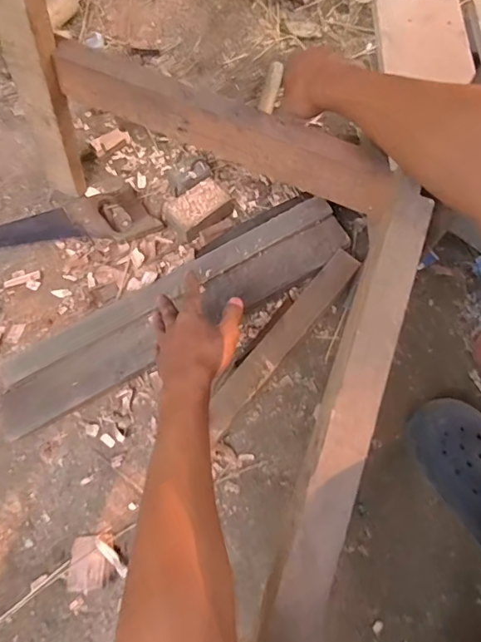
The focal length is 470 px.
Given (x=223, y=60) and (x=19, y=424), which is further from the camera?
(x=223, y=60)

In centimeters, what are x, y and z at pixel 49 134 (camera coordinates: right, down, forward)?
(-27.5, -26.9, 66.1)

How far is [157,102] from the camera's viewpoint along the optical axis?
571mm

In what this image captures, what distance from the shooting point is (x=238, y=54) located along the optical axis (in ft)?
2.831

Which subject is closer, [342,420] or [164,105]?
[342,420]

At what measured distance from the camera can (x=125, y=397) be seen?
694mm

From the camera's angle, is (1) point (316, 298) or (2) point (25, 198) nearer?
(1) point (316, 298)

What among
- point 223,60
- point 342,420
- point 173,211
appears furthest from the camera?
point 223,60

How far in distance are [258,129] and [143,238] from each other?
286mm

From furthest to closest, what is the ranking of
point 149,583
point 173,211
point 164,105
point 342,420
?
point 173,211 → point 164,105 → point 342,420 → point 149,583

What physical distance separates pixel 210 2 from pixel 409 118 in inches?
31.56

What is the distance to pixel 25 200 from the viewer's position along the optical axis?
0.780 metres

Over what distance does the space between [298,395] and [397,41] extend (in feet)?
1.597

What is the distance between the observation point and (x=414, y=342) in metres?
0.727

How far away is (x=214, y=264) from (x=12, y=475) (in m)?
0.406

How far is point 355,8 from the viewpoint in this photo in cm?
92.8

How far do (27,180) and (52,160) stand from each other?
0.117 m

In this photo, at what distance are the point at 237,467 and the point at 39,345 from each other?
1.070 feet

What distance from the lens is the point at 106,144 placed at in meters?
0.798

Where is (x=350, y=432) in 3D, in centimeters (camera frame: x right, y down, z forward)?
(9.1, 9.1, 40.3)

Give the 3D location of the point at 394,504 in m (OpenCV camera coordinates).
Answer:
(0.210, 0.247, 0.668)

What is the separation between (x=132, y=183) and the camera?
31.21 inches

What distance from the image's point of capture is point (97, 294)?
2.375ft
